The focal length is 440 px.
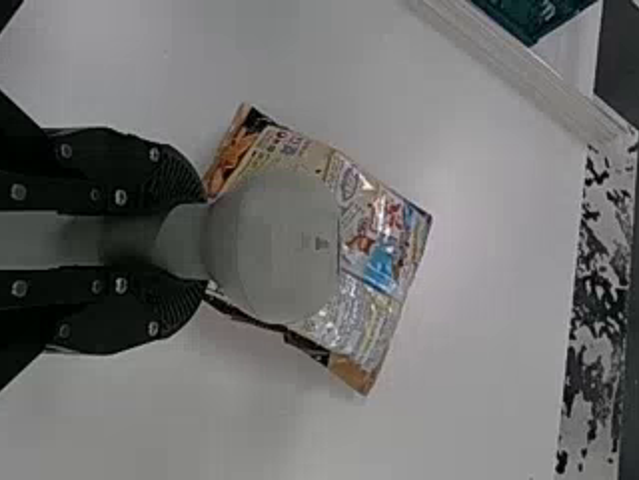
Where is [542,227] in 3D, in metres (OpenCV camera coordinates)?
(0.269, -0.016, 0.508)

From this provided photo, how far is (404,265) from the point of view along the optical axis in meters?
0.358

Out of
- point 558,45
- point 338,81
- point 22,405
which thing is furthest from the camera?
point 558,45

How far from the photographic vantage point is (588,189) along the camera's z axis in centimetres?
182.2

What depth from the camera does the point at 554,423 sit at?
1.502 ft

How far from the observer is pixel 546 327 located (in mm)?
479

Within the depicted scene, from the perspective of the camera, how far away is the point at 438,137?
45.8cm

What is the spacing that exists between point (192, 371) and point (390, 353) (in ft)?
0.556

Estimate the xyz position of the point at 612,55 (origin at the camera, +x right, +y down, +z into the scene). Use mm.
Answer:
(1495, -946, 2117)

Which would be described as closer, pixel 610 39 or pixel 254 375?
pixel 254 375

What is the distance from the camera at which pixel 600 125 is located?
1.805 feet

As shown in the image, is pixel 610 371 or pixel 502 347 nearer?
pixel 502 347

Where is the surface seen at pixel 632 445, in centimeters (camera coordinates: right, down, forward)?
(124.4, 81.7, 165.0)

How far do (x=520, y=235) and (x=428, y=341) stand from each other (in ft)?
0.601

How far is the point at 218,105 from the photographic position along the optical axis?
0.355 m

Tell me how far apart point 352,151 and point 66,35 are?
237 mm

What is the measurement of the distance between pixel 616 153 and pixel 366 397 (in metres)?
2.174

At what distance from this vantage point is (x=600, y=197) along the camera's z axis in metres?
1.850

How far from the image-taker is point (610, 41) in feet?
7.014

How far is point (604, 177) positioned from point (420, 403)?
6.457 ft

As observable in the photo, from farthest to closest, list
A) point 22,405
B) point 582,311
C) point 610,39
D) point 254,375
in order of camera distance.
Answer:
point 610,39 > point 582,311 > point 254,375 > point 22,405

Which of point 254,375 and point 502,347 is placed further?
point 502,347

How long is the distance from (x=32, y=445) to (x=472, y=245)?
1.306ft
